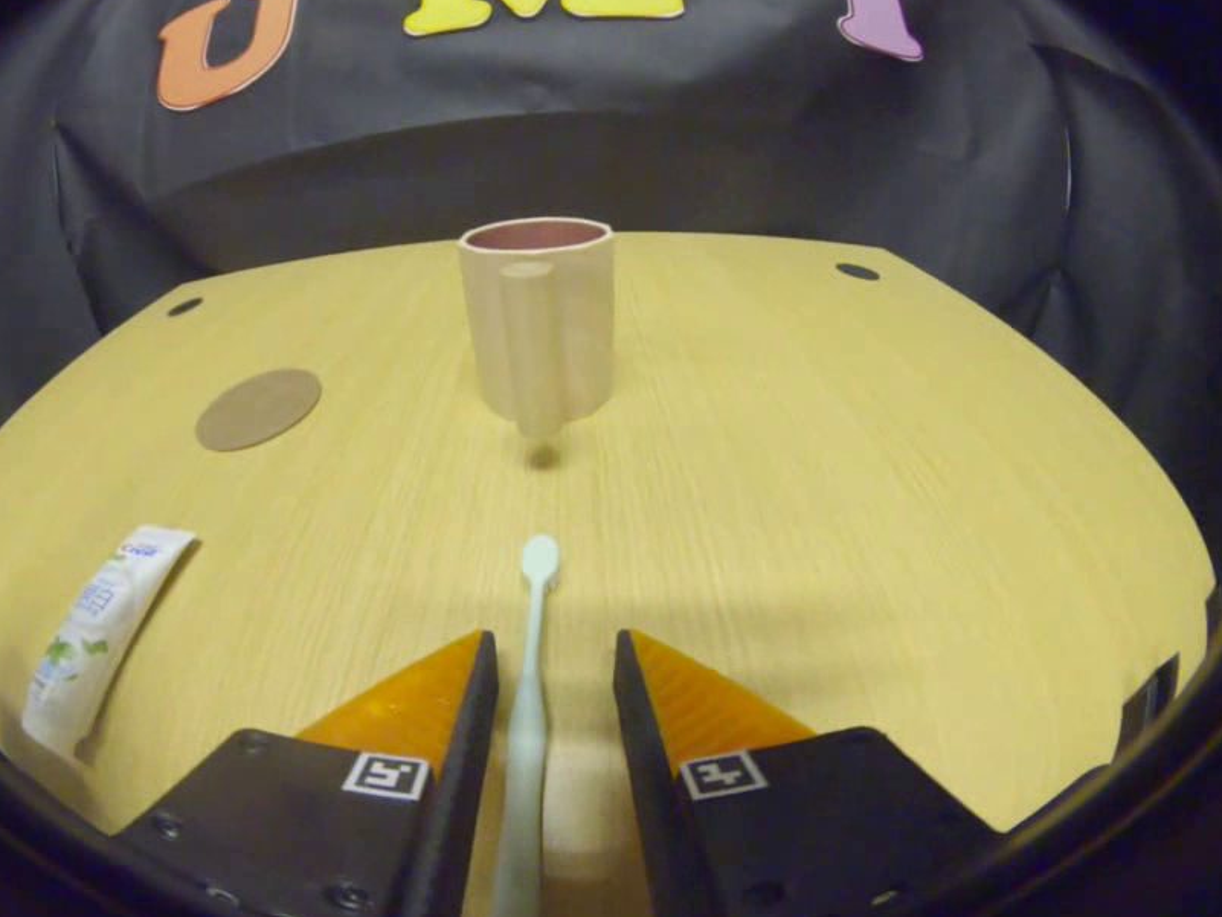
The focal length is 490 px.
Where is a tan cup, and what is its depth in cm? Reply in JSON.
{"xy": [537, 263], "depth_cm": 18.4}
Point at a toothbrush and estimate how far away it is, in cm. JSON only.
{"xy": [524, 785], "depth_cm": 10.2}
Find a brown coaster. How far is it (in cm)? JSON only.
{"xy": [266, 403], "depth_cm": 27.2}
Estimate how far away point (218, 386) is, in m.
0.296
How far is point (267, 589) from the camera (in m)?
0.161
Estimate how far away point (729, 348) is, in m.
0.306
